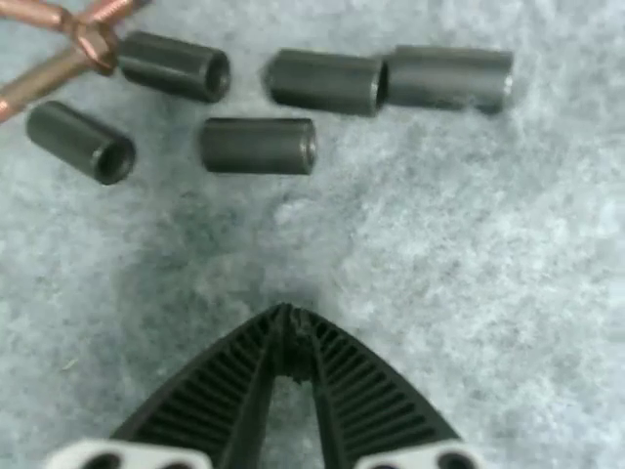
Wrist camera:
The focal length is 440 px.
What distance separates the dark metal sleeve at pixel (x=101, y=151) from the copper bolt at pixel (x=44, y=15), in inches? Roughly is fine. Write numbers in words. Three inches
Need depth of the dark metal sleeve at pixel (x=101, y=151) from the camera. Answer in inches. Roughly is fine. Write numbers in words. Six inches
